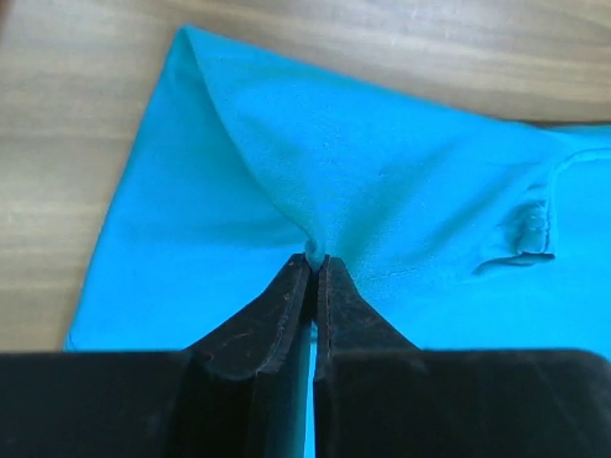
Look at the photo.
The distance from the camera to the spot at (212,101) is 19.4 centimeters.
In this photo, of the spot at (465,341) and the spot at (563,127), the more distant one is the spot at (465,341).
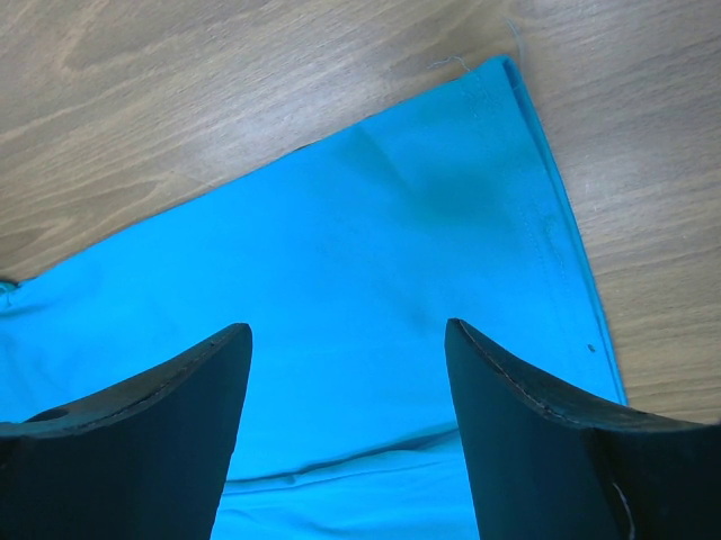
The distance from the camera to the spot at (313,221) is 23.9 centimeters.
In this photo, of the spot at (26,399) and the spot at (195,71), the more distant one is the spot at (26,399).
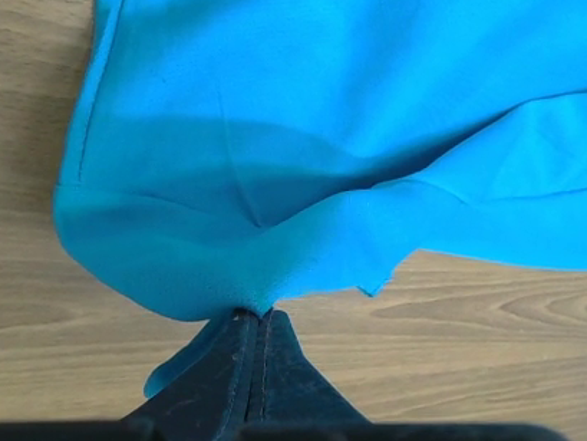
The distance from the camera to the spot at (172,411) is 7.8 centimeters.
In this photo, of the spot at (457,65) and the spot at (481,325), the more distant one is the spot at (481,325).
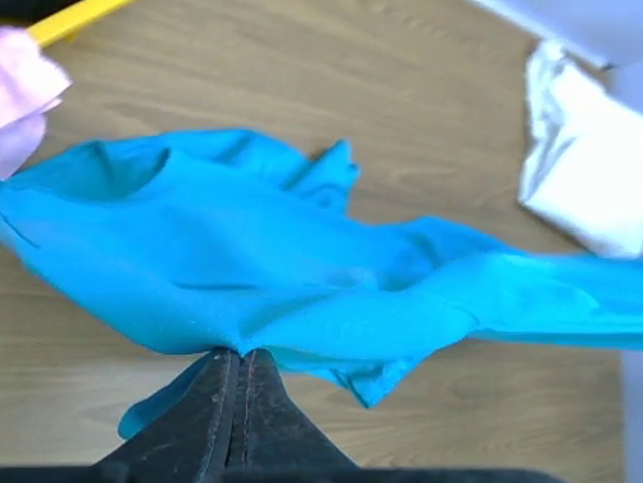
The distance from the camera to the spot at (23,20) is 36.2 centimeters.
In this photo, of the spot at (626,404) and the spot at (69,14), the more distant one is the spot at (626,404).
